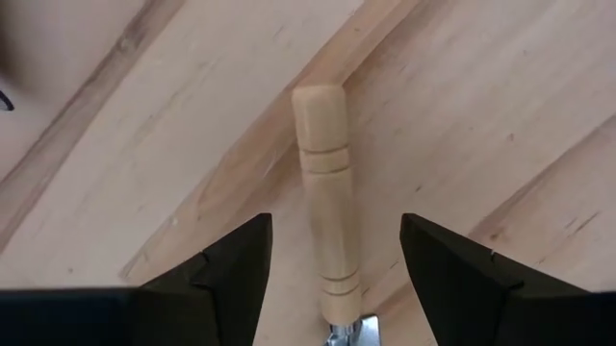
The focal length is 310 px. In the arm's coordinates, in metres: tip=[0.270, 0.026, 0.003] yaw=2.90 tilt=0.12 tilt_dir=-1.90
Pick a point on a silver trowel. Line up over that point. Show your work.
Silver trowel: at (323, 221)
Going straight down, the gripper lands at: (339, 228)
Error right in the picture ≈ -0.006 m
Error up in the picture ≈ 0.003 m
Picture right, in the arm's axes = (cos(yaw), sin(yaw)) = (cos(2.90), sin(2.90)) = (-0.971, 0.239)
Picture up, in the arm's axes = (-sin(yaw), cos(yaw)) = (-0.239, -0.971)
Move = error right × picture right + error up × picture up = -0.006 × (-0.971, 0.239) + 0.003 × (-0.239, -0.971) = (0.005, -0.004) m
Goal = tip + move = (0.270, 0.026) + (0.005, -0.004) = (0.275, 0.022) m
Distance to move = √(0.005² + (-0.004)²) = 0.006 m
Lined up before the move (within 0.02 m)? 0.006 < 0.02, so yes
